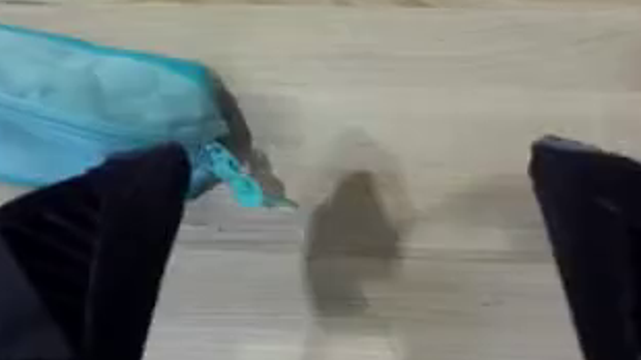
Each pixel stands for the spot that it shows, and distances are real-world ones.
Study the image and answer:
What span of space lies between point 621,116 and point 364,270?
157mm

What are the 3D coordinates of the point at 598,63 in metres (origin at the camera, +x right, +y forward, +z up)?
(0.148, 0.393, 0.062)

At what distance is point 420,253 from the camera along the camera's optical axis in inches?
15.66

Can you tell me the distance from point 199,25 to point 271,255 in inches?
5.28

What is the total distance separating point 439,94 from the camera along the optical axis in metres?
0.402

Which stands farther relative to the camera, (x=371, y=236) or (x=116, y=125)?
(x=371, y=236)

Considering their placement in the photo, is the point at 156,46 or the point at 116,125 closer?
the point at 116,125

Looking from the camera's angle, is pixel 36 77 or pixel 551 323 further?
pixel 551 323

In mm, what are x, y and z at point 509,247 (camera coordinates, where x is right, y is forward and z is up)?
(98, 392, -34)

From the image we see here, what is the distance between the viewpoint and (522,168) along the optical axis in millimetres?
394

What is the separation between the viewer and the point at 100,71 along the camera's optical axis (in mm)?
362

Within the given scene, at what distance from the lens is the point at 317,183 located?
0.408 meters

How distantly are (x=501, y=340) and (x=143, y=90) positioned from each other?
8.54 inches

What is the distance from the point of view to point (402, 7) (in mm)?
408

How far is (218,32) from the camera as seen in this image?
421mm

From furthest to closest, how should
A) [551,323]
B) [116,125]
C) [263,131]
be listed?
[263,131]
[551,323]
[116,125]

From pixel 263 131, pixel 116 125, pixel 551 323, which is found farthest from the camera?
pixel 263 131

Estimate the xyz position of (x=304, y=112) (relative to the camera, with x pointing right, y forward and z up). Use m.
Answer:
(-0.008, 0.411, 0.037)

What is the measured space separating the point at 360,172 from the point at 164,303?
125 mm

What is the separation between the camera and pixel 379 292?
399 mm

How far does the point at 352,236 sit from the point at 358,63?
94 millimetres

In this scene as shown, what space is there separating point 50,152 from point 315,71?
0.141 metres

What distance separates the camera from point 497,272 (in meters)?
0.392
